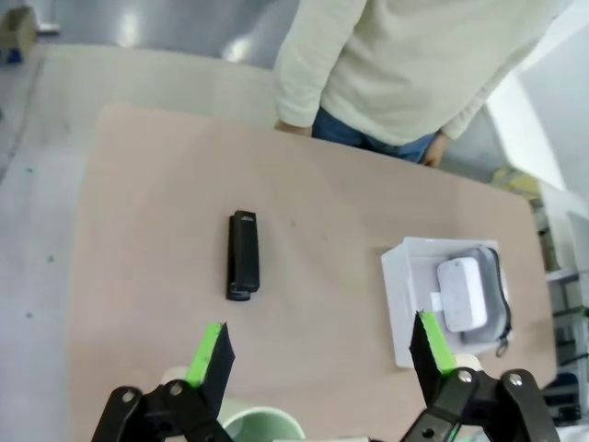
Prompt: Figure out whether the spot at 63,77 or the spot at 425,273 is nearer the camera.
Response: spot at 425,273

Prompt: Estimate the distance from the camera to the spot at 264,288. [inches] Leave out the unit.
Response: 18.2

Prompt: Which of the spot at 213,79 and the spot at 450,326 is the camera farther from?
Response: spot at 213,79

